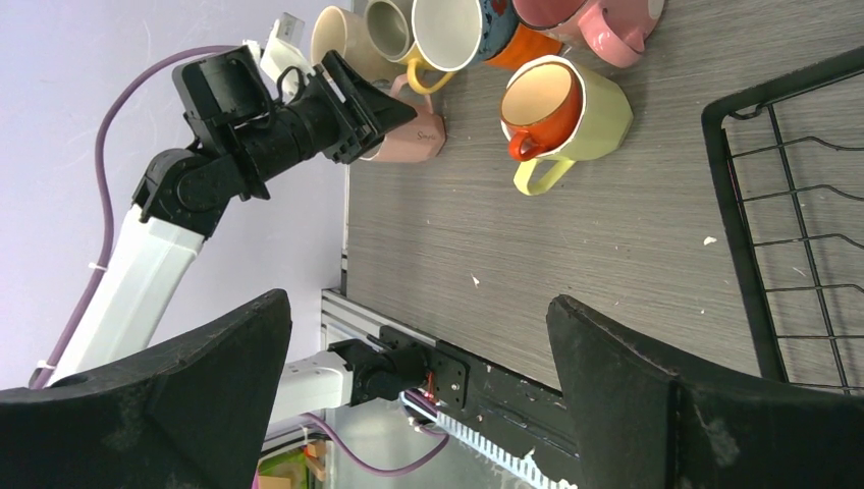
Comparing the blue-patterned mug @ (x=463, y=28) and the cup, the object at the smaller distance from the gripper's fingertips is the cup.
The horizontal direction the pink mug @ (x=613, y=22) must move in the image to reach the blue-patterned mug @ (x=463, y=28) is left.
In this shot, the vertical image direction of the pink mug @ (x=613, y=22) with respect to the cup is up.
